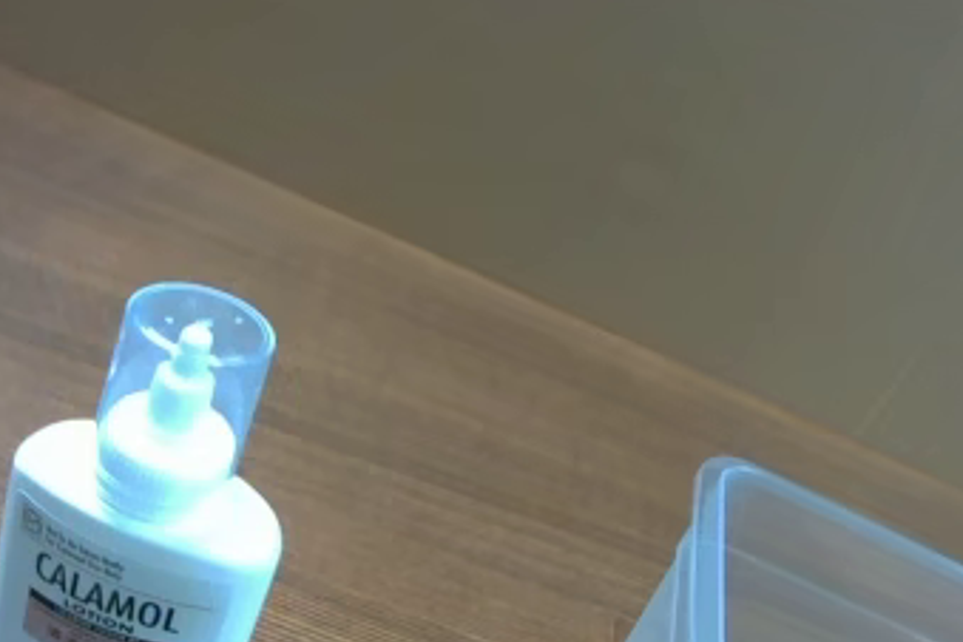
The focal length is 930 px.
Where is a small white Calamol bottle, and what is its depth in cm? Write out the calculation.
Location: (140, 538)
Edge pixels: (12, 483), (273, 570)
Apparent size = sqrt((273 - 12)^2 + (570 - 483)^2) = 275 px
Actual size: about 5.8 cm
Distance from the camera = focal length * actual size / apparent size = 930 * 5.8 / 275 = 19.6 cm
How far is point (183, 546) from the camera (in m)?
0.196
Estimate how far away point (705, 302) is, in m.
0.621
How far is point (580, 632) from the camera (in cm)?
37.3
